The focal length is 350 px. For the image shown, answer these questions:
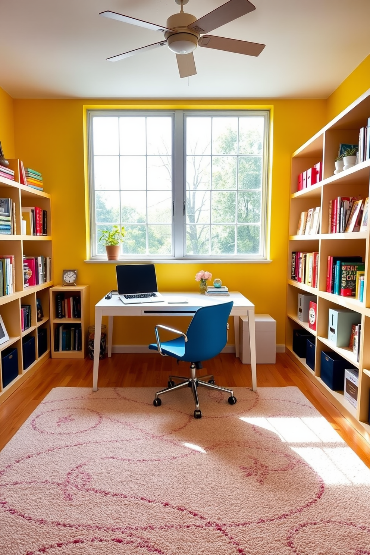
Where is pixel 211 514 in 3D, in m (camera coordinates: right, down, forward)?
(0.12, 1.10, 1.62)

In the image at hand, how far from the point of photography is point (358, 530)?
1536mm

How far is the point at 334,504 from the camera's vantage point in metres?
1.68

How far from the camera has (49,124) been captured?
3797 mm

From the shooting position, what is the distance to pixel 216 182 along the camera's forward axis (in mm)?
3965

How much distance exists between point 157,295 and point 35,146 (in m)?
2.19

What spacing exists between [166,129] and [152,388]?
279 centimetres

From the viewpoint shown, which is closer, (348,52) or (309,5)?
(309,5)

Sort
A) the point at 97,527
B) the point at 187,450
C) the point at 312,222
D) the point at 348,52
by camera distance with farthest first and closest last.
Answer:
the point at 312,222 → the point at 348,52 → the point at 187,450 → the point at 97,527

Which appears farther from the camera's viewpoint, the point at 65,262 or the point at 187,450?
the point at 65,262

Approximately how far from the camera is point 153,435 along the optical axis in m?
2.28

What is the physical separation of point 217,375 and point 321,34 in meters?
2.91

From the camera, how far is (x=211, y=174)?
3.96 meters

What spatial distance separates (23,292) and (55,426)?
1261mm

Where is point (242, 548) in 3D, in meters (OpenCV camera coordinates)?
(0.24, 1.12, 1.44)

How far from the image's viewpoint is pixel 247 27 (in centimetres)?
249

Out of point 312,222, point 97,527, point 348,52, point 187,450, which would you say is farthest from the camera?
point 312,222

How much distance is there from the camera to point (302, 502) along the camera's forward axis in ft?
5.53

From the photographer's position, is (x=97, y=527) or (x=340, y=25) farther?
(x=340, y=25)

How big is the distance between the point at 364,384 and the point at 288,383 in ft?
3.02

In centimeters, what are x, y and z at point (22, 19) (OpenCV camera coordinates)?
(-112, -178, 240)

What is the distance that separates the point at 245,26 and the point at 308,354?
280 centimetres

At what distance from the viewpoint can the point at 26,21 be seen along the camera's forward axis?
241 cm
